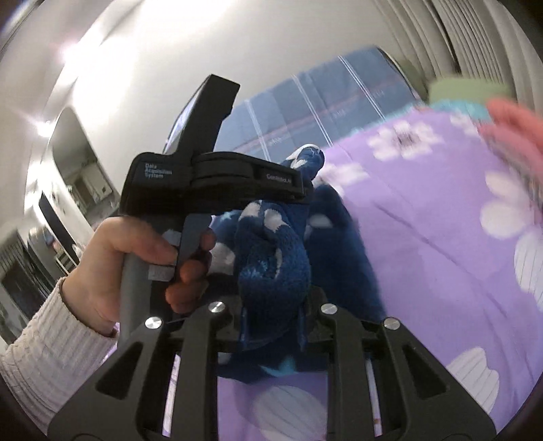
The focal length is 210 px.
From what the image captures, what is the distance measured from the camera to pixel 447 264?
152 millimetres

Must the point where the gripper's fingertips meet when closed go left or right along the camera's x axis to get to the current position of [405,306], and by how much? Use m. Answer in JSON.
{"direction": "right", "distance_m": 0.125}

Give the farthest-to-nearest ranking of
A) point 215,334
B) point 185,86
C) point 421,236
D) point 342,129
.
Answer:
point 185,86, point 342,129, point 421,236, point 215,334

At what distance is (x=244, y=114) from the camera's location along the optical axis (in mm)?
1093

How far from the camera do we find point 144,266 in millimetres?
118

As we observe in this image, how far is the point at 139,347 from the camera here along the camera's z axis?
0.05m

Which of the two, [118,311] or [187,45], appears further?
[187,45]

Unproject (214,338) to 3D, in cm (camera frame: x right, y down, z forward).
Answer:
(-2.1, 4.4, 6.4)

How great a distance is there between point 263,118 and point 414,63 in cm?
105.4

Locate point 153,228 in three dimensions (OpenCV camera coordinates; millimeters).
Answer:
(-75, 8, 118)

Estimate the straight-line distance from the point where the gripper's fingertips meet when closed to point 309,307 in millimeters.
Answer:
49

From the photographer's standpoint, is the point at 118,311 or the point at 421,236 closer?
the point at 118,311

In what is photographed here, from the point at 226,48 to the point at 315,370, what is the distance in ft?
5.16

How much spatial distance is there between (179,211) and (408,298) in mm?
210

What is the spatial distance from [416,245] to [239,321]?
0.21 m

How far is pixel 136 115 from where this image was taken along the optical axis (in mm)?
1330

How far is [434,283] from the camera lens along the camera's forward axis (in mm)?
150

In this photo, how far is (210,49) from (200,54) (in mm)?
82

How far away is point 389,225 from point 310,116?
35.42 inches

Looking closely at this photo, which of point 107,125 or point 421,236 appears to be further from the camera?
point 107,125

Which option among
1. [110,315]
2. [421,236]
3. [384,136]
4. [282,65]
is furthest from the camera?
[282,65]

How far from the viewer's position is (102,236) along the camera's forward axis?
0.11m

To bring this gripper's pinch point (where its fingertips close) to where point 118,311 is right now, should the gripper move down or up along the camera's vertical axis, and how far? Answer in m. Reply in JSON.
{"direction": "down", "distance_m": 0.032}

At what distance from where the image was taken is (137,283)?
0.11 metres

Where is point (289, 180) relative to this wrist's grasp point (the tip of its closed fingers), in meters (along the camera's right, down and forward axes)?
(0.010, -0.059, 0.005)

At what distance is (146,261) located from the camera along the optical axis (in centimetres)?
11.8

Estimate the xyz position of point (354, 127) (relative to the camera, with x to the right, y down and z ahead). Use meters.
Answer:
(0.399, -0.428, 0.892)
